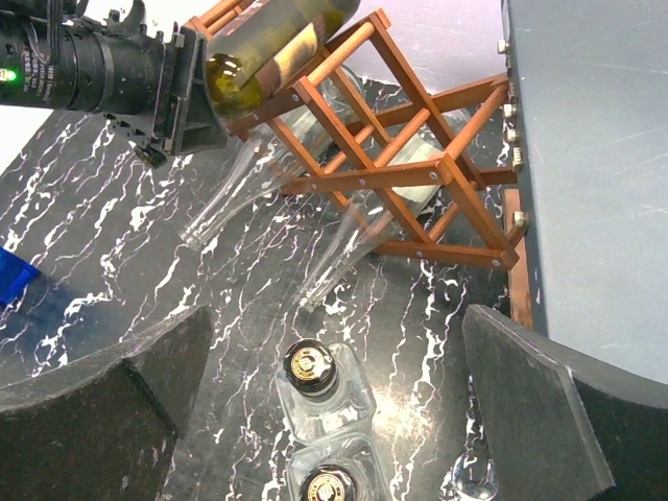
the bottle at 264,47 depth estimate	0.428 m
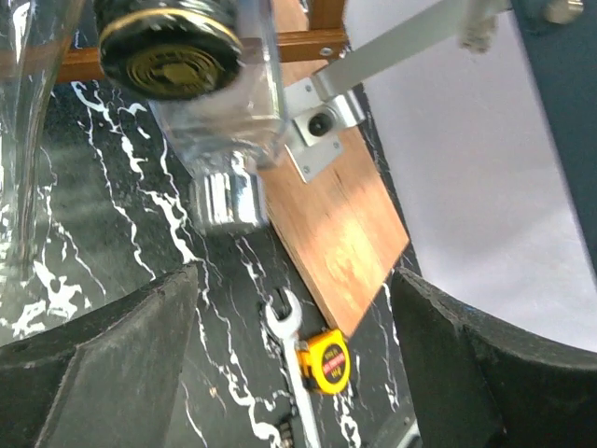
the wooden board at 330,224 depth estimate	0.466 m
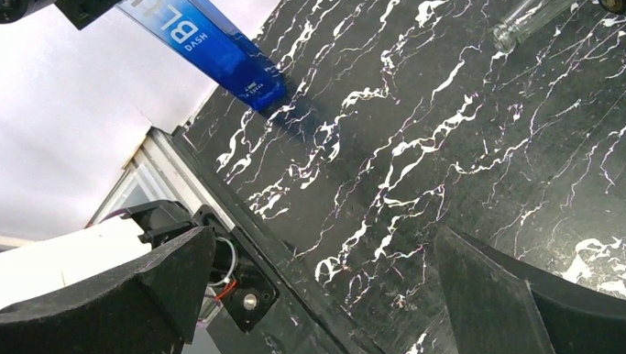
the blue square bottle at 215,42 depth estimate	0.492 m
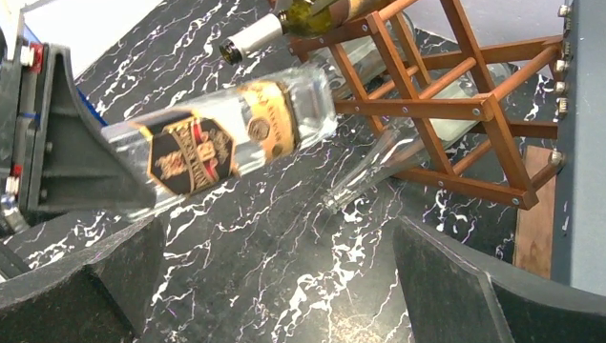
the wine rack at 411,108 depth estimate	0.472 m
